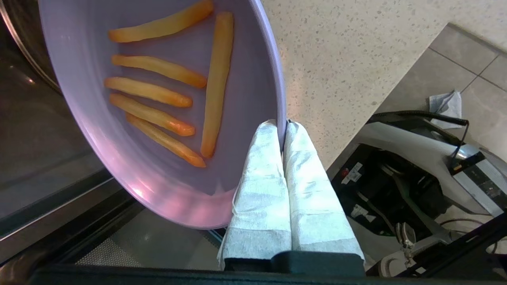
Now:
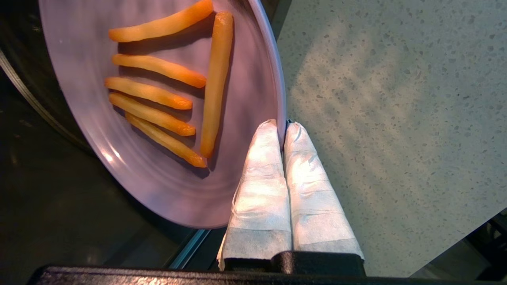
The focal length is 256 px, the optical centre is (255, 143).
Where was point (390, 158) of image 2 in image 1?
hidden
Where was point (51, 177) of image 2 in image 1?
[31, 107]
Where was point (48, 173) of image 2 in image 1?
[29, 103]
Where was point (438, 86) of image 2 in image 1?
[293, 63]
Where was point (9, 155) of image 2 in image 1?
[2, 86]
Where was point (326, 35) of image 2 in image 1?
hidden
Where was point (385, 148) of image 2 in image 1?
hidden
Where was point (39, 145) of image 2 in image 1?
[25, 84]
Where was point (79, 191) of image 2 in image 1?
[51, 119]
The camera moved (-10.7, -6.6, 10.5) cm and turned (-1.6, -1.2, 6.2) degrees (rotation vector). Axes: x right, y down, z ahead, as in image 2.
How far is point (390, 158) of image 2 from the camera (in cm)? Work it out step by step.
In image 1: hidden, so can't triangulate
Estimated depth ≈ 24.6 cm
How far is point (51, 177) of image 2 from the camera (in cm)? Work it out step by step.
In image 1: (31, 107)
Lens distortion: small
Without the rotation = (31, 107) rotated by (1.6, 1.2, -6.2) degrees = (37, 124)
Parallax in y = 124 − 177 = -53 px
Pixels from centre = 124 − 143 = -19 px
Depth = (focal length × move down − pixels from centre × move ahead) / parallax = (256 × (-6.6) − (-19) × 10.5) / (-53) = (-1689.6 − (-199.5)) / (-53) = -1490.1 / (-53) = 28.1 cm
